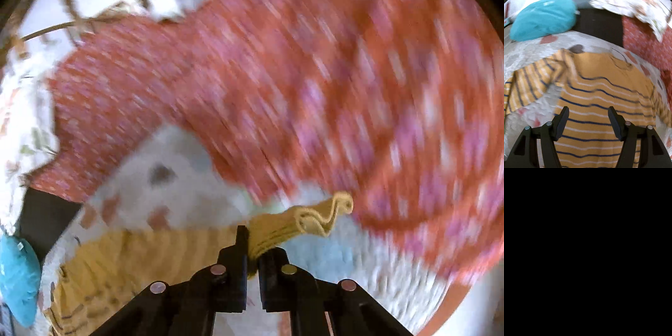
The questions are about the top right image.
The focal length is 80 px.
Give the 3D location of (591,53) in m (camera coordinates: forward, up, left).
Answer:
(0.281, 0.116, -0.014)

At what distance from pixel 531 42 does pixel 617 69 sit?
404 millimetres

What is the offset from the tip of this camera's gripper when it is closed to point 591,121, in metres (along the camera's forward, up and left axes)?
(0.027, -0.040, -0.005)

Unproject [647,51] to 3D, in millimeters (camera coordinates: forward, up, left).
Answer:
(401, 234, -415)

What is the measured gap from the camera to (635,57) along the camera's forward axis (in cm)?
42.3

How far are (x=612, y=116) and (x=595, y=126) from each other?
0.270ft

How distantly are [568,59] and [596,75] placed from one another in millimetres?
97

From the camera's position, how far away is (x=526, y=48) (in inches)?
9.41

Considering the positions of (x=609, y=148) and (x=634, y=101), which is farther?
(x=634, y=101)

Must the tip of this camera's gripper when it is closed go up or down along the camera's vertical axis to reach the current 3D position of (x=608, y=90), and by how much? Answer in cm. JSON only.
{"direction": "up", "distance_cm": 2.3}

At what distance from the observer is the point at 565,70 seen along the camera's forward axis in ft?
0.684

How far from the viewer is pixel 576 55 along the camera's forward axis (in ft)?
0.837

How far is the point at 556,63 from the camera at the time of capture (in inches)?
8.38

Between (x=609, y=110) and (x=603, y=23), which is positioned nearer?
(x=609, y=110)

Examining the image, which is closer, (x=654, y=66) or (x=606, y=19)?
(x=606, y=19)

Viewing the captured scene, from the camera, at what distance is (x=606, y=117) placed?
169 millimetres

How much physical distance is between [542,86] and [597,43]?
12.89 inches

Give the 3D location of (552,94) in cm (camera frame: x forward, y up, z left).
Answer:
(18.5, -2.6, 9.0)

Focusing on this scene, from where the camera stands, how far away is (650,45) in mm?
358

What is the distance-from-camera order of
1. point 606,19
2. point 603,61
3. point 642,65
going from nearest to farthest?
1. point 603,61
2. point 606,19
3. point 642,65

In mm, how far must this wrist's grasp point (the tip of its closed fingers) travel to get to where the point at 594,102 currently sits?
53

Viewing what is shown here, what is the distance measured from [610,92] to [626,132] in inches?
5.98

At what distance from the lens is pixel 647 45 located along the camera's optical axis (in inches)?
14.48

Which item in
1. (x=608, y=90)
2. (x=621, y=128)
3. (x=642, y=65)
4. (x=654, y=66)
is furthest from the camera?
(x=654, y=66)

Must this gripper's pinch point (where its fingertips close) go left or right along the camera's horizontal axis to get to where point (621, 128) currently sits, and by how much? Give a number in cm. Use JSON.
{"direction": "right", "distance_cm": 3.2}

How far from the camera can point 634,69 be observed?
1.015 ft

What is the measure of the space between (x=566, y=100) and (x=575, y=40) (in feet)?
0.973
